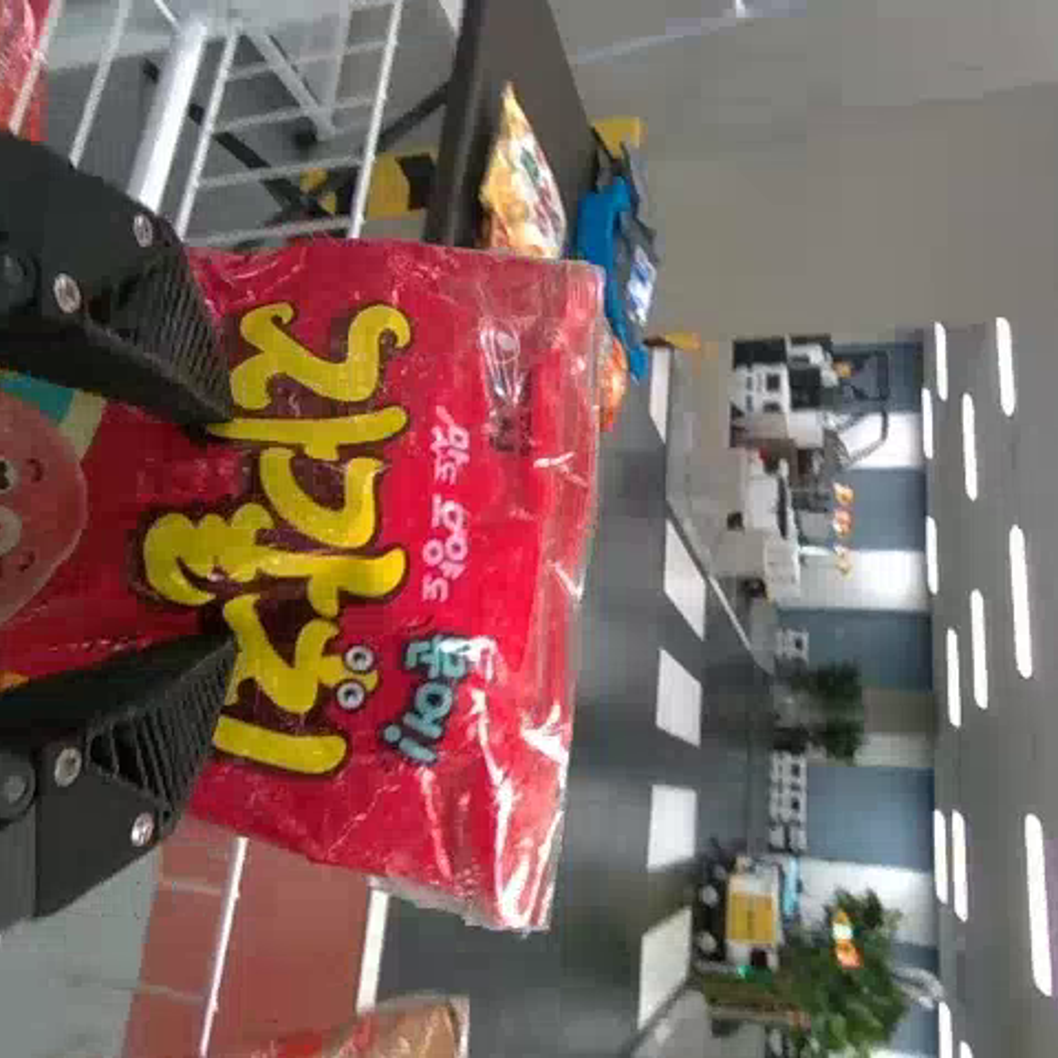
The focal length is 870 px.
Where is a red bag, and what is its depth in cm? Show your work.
Position in the image: (389, 519)
Endpoints: (263, 836), (335, 240)
Span in the image = √((335 - 263)² + (836 - 240)²) = 600 px
Actual span ≈ 13.1 cm
Distance = focal length · actual span / span in the image = 870 · 13.1 / 600 = 19.0 cm
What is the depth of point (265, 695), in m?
0.177
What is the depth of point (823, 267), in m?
2.044
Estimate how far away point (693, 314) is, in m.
2.252
